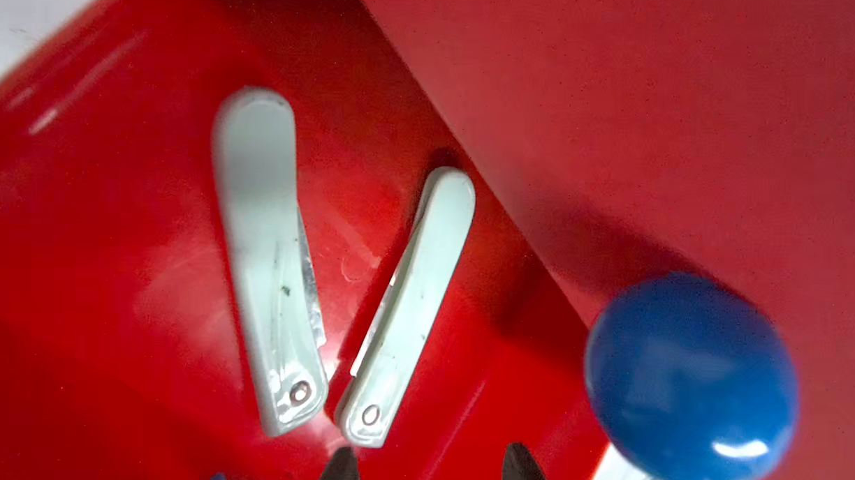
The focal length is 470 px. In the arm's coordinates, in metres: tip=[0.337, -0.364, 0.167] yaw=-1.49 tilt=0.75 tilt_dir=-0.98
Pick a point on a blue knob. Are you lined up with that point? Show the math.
Blue knob: pixel (689, 368)
Where the gripper would land if lowered vertically: (277, 349)
Gap right in the image: about 0.011 m
Gap up in the image: about 0.033 m (as if seen from straight overhead; perspective puts the point's pixel below the landing spot)
Image right, in the arm's axes = (cos(yaw), sin(yaw)) = (cos(-1.49), sin(-1.49)) = (0.081, -0.997)
Image up, in the arm's axes = (-sin(yaw), cos(yaw)) = (0.997, 0.081)
Move = gap right * image right + gap up * image up = 0.011 * (0.081, -0.997) + 0.033 * (0.997, 0.081) = (0.034, -0.008) m
Target = tip + move = (0.337, -0.364) + (0.034, -0.008) = (0.371, -0.372) m
Distance to move = sqrt(0.034^2 + (-0.008)^2) = 0.035 m
Lined up (within 0.02 m)? 0.035 >= 0.02, so no
